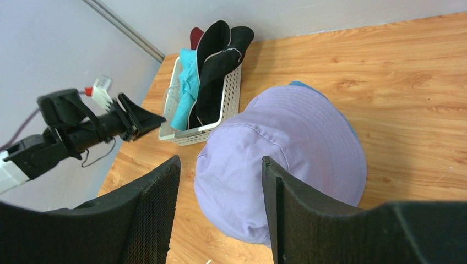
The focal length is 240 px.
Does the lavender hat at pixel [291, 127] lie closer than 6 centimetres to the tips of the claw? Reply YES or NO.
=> NO.
